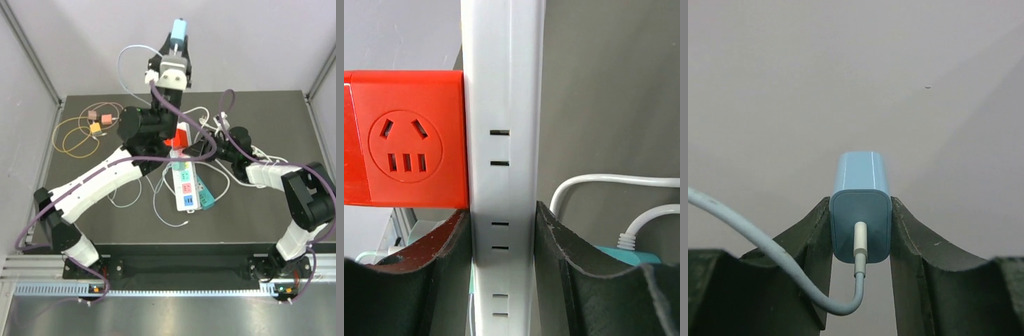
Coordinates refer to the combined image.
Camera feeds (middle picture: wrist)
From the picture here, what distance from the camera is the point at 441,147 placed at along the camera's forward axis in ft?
0.385

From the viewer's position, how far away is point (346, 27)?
57.5 cm

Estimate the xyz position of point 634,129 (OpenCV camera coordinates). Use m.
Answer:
(0.110, -0.035, 0.246)

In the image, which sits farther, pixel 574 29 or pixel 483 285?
pixel 574 29

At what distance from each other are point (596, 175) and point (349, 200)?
0.206m

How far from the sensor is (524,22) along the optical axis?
0.098 meters

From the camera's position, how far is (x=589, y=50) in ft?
1.007

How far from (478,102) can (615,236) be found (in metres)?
0.189

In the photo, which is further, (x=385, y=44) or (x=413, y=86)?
(x=385, y=44)

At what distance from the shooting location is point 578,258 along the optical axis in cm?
7.9

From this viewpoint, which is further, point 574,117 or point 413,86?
point 574,117

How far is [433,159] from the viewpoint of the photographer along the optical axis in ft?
0.389

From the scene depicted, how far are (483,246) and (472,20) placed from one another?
0.313ft

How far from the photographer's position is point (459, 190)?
0.124 meters

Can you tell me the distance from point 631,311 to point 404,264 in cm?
5.3

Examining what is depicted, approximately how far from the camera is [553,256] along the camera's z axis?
0.280 ft

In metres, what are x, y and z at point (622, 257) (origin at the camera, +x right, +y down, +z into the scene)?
(0.081, 0.065, 0.199)

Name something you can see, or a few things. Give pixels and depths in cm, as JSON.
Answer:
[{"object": "red adapter cube", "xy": [399, 147], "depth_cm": 11.7}, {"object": "white power strip", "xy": [500, 83], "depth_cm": 10.5}]
